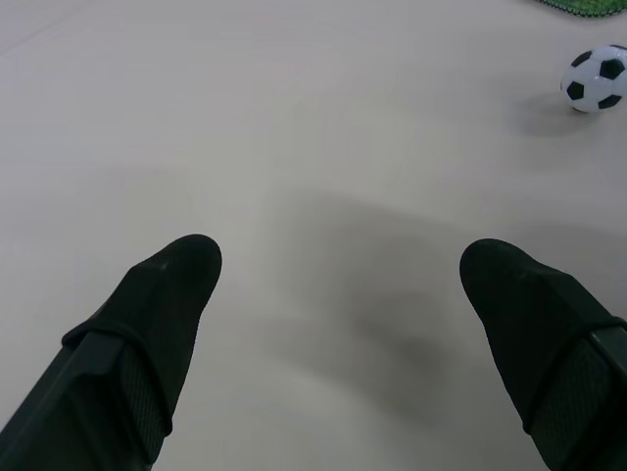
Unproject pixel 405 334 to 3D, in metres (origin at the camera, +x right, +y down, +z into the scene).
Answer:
(0.027, 0.028, 0.113)

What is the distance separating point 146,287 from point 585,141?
15.2 centimetres

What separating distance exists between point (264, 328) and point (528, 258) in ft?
0.254

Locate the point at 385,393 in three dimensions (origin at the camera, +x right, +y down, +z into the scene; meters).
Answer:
(0.020, 0.044, 0.108)

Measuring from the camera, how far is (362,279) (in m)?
0.127

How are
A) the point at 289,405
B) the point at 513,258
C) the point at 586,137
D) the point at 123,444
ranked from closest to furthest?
the point at 123,444 → the point at 513,258 → the point at 289,405 → the point at 586,137

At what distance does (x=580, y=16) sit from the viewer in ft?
0.581

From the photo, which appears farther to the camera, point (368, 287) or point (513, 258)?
point (368, 287)

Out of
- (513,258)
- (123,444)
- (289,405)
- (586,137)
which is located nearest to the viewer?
(123,444)

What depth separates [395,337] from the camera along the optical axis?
11.4 cm

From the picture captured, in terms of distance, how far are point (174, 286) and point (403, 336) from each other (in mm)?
68

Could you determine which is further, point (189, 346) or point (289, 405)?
point (289, 405)

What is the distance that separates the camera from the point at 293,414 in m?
0.106

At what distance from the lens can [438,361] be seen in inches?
4.13

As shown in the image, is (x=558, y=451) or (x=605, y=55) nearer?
(x=558, y=451)

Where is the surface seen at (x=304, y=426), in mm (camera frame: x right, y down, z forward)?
(-3, 51, 104)

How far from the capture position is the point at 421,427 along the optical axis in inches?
3.79

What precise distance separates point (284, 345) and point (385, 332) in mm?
31

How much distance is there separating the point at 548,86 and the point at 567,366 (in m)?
0.135

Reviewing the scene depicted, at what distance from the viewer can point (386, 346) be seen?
11.3 centimetres

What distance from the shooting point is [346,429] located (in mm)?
102

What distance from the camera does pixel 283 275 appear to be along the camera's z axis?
0.440ft
